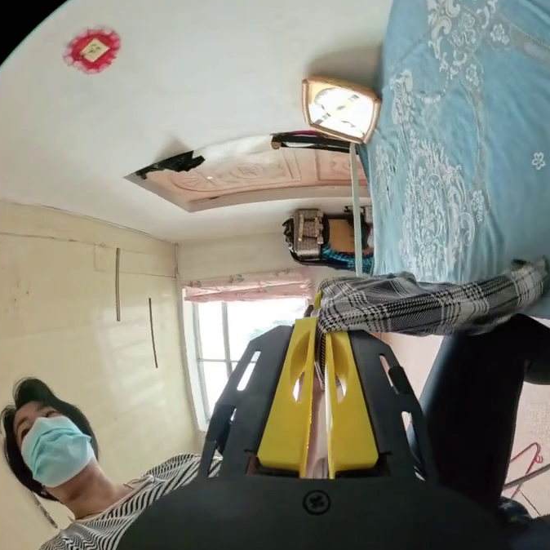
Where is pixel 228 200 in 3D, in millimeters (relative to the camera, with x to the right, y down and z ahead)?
(-612, -957, 2918)

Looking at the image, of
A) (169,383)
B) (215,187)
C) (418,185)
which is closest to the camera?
(418,185)

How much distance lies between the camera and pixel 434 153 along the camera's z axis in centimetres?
49.4

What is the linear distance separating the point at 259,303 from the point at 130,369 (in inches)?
95.39

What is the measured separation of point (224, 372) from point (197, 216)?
9.462 feet

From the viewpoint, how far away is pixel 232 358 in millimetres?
4164

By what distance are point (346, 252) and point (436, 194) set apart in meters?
2.494

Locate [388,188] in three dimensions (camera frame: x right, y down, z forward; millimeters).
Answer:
(501, -421, 956)

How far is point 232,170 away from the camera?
2.242 metres

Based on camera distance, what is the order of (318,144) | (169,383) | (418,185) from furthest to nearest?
(169,383)
(318,144)
(418,185)

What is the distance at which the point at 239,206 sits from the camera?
296.6 centimetres

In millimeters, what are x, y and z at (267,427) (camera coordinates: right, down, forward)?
(-4, 46, 61)

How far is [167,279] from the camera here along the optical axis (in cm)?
413.8

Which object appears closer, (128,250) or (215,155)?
(215,155)

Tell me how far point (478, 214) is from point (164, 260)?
4.469 metres

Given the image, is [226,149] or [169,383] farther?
[169,383]

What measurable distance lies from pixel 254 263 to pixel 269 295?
606 mm

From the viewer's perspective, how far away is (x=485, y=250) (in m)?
0.296

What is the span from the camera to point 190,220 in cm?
333.1

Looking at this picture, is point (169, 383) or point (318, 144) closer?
point (318, 144)

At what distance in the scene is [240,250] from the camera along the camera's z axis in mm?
4024

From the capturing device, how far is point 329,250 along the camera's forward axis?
2948 mm

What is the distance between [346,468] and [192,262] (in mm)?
4509
